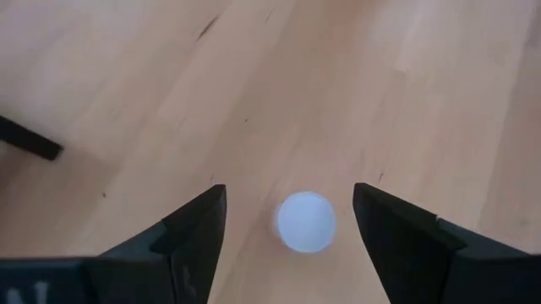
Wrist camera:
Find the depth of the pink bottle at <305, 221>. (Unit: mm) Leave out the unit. 121
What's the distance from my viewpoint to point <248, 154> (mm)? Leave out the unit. 190
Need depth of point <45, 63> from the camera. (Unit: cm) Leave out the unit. 19.6
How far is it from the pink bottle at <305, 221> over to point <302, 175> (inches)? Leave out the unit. 2.8
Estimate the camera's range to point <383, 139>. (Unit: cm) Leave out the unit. 20.1
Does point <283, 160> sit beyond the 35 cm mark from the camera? No.
